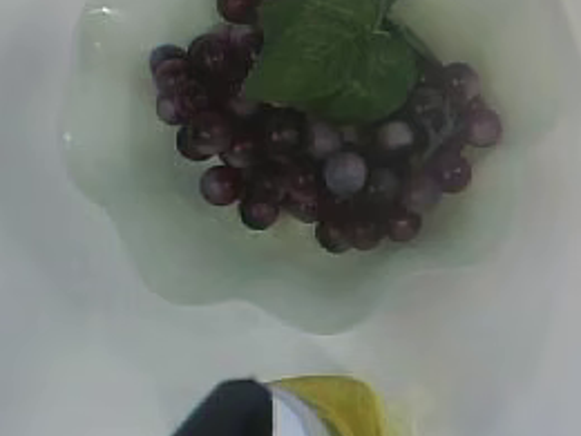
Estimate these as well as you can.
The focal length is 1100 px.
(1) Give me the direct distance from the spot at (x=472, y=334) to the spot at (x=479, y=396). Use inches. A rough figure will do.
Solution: Roughly 1in.
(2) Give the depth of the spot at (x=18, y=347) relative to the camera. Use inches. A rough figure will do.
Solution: Estimated at 21in.
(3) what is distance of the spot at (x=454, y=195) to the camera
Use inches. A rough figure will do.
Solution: Maybe 20in.
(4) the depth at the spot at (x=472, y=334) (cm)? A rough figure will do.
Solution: 50cm from the camera.
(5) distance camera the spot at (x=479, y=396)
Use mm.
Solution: The camera is 493mm from the spot at (x=479, y=396).
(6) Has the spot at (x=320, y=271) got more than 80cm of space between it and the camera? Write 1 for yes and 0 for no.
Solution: 0
